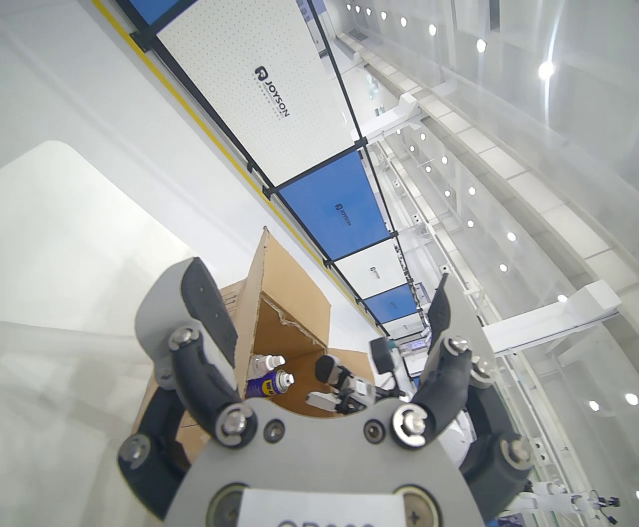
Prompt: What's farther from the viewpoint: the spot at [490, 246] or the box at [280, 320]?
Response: spot at [490, 246]

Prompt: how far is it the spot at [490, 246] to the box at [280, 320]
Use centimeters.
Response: 754.2

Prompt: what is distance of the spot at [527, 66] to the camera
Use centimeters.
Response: 399.2

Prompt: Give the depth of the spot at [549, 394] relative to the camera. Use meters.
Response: 5.150

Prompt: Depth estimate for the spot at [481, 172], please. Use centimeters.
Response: 584.8

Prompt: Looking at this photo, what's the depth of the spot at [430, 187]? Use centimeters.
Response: 761.7

